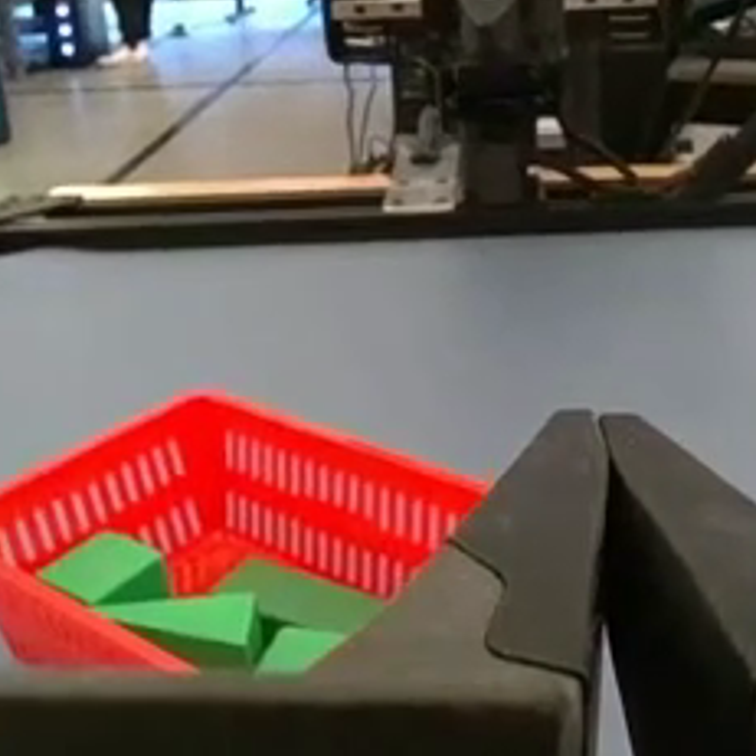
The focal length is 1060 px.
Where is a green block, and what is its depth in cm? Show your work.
Pixel: (112, 571)
Edges: (44, 569), (165, 569)
Size in pixels = 165 − 44 = 121 px
Actual size ≈ 3.8 cm
Depth = focal length × actual size / size in pixels = 1060 × 3.8 / 121 = 33.3 cm
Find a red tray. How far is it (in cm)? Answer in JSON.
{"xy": [214, 479], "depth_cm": 40.3}
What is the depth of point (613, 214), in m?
0.739
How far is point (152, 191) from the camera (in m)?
0.824
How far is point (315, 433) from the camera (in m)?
0.370
